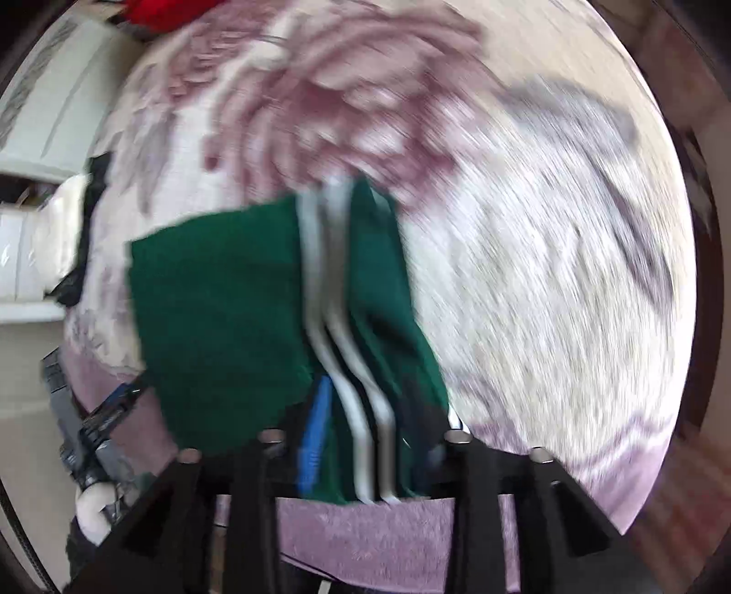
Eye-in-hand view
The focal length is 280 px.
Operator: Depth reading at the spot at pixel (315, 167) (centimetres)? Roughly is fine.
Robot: about 32 centimetres
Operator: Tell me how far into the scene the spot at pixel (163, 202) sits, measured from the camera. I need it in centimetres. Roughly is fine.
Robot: about 43 centimetres
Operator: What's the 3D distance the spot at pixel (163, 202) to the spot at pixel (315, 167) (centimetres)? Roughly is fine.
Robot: about 36 centimetres
